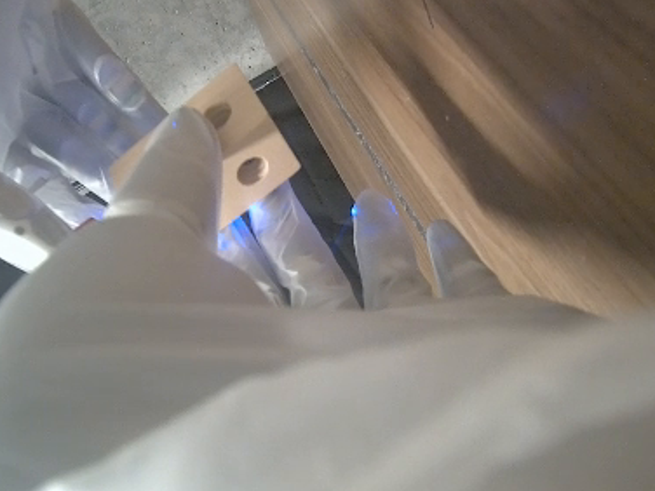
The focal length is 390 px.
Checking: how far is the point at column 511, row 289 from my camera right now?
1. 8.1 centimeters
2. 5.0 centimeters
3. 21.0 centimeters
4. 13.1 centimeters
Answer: 3
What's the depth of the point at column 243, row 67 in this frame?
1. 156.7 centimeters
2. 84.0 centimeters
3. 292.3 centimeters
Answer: 2
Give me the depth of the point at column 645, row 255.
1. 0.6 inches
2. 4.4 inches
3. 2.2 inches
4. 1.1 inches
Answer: 2
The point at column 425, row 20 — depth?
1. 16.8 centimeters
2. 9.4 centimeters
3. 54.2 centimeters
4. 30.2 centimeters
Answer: 1
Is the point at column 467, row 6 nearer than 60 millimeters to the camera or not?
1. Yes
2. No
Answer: 2
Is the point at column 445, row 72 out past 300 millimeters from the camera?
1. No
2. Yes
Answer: 1
